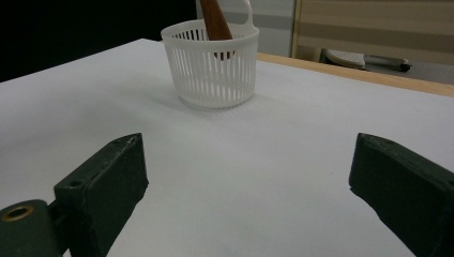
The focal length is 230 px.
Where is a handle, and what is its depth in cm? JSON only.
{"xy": [214, 20], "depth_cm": 30.9}
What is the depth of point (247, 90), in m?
0.326
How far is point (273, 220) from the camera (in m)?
0.184
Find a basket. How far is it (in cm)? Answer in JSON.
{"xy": [211, 64], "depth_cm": 28.5}
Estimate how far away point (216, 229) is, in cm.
18.1
